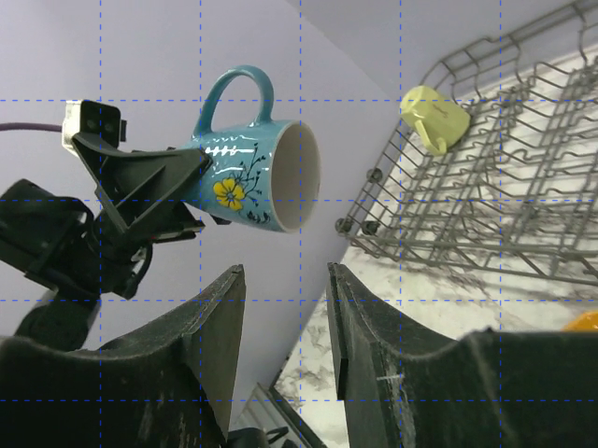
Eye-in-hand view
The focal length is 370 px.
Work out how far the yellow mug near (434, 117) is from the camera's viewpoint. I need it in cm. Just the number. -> 65.6
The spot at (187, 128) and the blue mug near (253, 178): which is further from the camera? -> spot at (187, 128)
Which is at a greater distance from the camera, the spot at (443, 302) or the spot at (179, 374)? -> spot at (443, 302)
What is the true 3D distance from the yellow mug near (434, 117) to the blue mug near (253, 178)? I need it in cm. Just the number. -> 52.3
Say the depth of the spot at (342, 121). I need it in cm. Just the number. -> 85.8
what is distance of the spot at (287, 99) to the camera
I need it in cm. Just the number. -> 80.0
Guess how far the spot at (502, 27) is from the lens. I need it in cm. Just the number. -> 61.6
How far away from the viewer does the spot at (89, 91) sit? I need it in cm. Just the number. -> 64.2
